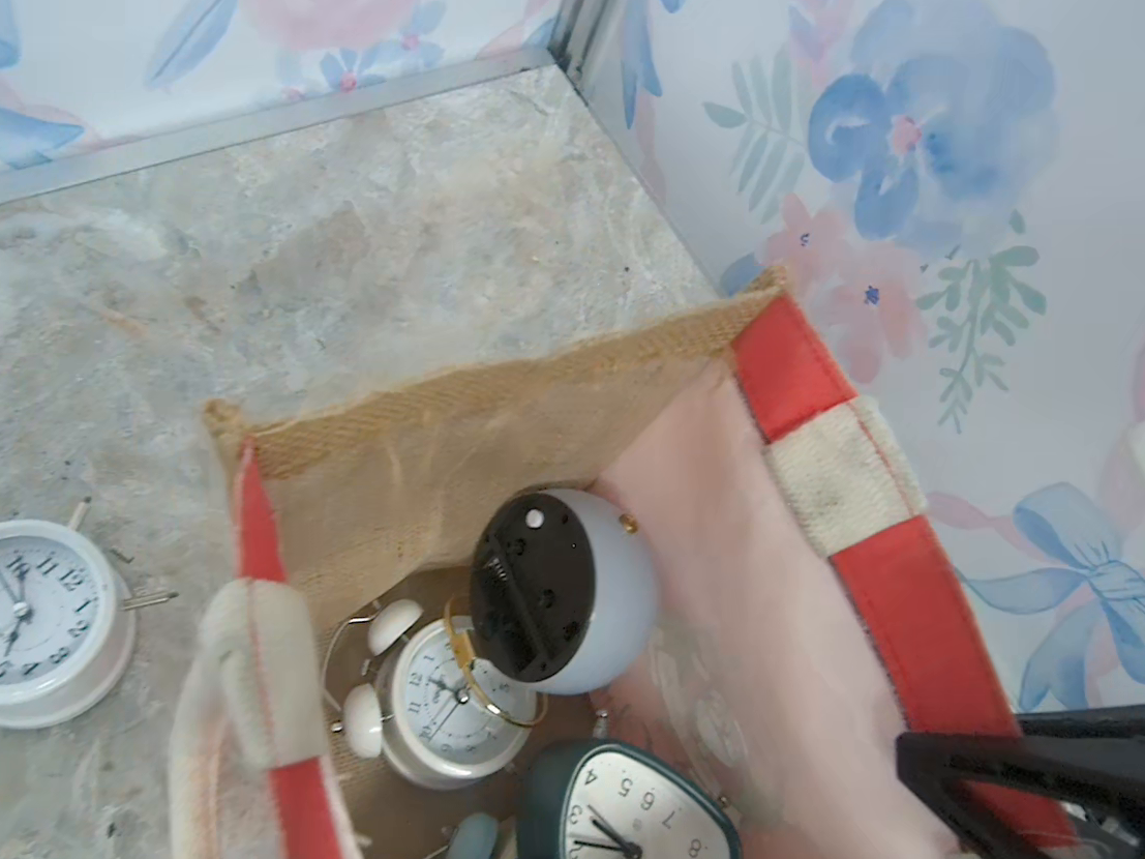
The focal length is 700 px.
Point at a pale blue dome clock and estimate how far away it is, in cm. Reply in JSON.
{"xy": [594, 593], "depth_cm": 28.6}
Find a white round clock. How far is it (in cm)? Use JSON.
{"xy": [17, 624], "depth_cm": 31.6}
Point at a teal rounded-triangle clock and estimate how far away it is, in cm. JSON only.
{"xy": [630, 852], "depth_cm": 28.9}
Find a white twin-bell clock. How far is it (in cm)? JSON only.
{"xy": [441, 712], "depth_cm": 35.0}
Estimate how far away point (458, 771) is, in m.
0.335
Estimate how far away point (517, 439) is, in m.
0.261
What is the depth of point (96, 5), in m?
0.410
